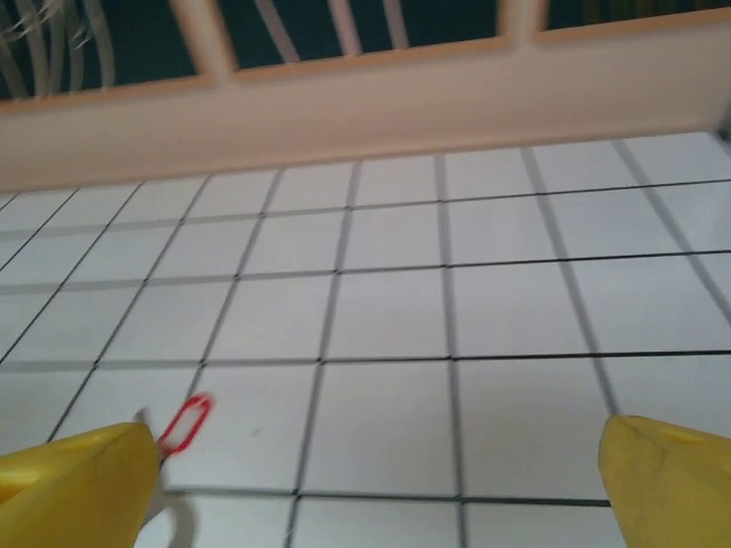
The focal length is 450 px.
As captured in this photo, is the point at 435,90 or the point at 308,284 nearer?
the point at 308,284

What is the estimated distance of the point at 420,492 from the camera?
10.56 inches

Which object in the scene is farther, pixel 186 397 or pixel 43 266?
pixel 43 266

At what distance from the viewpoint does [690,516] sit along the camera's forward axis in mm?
67

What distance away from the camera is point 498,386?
12.26 inches

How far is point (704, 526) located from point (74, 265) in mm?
570

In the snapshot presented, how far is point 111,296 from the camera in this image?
44.6 centimetres

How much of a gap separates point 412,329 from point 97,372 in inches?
10.49

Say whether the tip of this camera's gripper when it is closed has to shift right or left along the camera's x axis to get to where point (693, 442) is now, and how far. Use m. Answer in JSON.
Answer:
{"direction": "right", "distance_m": 0.053}

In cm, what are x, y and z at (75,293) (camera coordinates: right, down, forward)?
(-29.6, 1.6, 45.8)

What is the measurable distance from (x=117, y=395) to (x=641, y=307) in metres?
0.413

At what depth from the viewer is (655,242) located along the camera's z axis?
1.268 feet

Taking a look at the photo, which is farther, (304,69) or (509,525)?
(304,69)

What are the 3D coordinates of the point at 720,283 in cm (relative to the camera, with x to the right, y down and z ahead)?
(27.4, 0.4, 34.5)

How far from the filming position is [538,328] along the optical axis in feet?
1.120

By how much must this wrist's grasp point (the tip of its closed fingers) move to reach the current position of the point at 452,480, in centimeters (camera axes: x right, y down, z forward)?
(5.1, 8.7, 17.8)

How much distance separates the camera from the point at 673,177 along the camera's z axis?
0.446 m

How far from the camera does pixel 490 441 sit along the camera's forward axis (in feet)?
0.934

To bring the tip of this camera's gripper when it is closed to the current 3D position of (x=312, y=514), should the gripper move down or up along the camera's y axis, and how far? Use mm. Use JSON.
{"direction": "down", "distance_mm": 107}

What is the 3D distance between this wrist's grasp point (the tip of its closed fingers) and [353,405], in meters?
0.231

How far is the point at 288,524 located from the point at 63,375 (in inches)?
9.78

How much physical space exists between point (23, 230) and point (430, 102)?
21.15 inches

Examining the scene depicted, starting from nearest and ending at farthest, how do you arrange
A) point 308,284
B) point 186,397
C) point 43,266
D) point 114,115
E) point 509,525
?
point 509,525
point 186,397
point 308,284
point 43,266
point 114,115

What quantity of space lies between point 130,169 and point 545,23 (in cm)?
57.5

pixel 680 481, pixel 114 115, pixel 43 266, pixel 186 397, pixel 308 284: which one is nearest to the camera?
pixel 680 481

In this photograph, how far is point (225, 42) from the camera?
1.707 ft

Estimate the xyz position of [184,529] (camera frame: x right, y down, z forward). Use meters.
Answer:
(-0.111, 0.153, 0.274)
